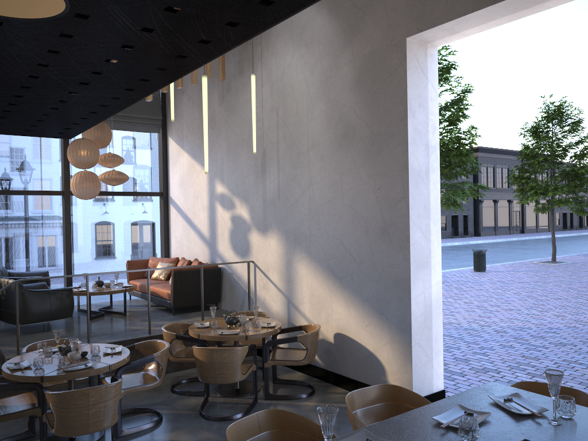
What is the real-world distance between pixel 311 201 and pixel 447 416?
4283 millimetres

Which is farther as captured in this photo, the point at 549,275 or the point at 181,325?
the point at 549,275

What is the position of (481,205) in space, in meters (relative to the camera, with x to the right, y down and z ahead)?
(16.71, -1.30, 45.38)

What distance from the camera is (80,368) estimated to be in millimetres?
4372

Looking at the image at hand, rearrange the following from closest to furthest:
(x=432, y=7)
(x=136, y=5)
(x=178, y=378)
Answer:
(x=136, y=5) → (x=432, y=7) → (x=178, y=378)

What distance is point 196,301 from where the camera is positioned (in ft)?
26.5

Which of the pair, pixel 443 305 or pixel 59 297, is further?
pixel 443 305

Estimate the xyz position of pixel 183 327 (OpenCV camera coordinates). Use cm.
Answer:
(-139, 134, 638)

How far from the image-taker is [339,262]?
6.03m

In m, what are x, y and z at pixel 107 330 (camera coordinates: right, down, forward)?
(-2.54, 1.50, 6.93)

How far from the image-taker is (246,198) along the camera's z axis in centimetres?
769

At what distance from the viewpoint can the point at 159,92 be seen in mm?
10027

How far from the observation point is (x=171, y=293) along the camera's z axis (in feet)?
25.7

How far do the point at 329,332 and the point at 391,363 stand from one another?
1.02 meters

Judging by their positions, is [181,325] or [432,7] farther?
[181,325]

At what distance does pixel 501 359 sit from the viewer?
7.26 meters

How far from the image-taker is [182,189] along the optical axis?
9532 mm

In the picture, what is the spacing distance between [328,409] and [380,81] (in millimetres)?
4226

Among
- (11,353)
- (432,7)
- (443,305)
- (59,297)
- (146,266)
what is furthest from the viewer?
(443,305)

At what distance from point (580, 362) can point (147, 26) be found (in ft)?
25.9

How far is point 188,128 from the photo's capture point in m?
9.27

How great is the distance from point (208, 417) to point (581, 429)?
3.80 m

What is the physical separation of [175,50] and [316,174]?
18.3ft
